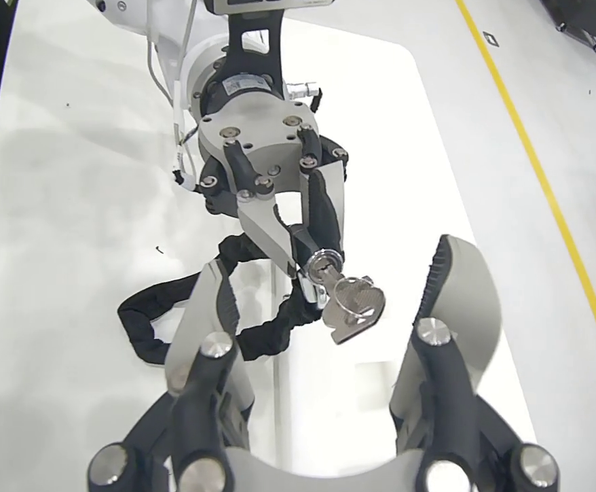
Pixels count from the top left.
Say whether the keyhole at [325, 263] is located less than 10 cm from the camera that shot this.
no
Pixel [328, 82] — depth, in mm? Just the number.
522
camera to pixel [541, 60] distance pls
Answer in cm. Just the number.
234.6
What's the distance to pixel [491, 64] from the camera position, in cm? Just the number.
204.6
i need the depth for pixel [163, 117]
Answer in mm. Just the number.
419
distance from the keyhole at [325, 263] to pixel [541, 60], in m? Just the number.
3.235
